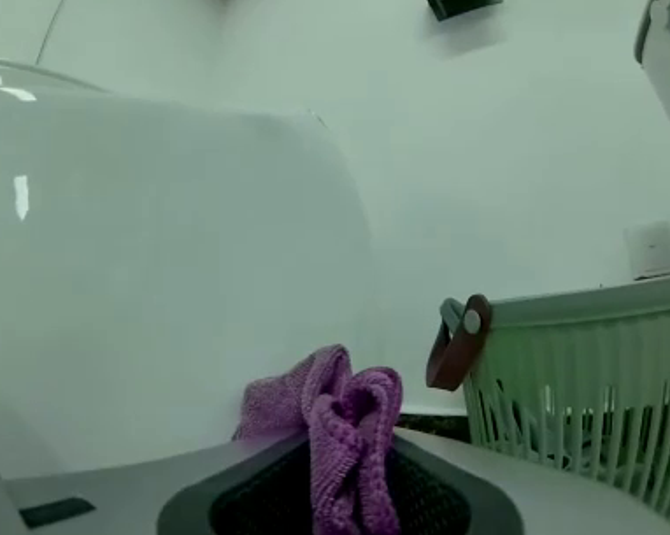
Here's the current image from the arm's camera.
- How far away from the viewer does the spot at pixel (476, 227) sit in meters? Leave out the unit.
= 0.472
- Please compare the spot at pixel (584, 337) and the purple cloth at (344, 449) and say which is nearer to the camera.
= purple cloth at (344, 449)
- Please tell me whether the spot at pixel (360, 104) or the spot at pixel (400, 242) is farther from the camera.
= spot at pixel (360, 104)
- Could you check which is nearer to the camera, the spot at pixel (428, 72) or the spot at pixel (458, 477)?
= spot at pixel (458, 477)
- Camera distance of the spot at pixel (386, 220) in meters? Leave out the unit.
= 0.581
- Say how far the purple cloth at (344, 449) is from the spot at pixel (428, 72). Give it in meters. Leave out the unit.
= 0.740
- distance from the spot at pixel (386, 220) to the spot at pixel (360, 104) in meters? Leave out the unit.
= 0.334
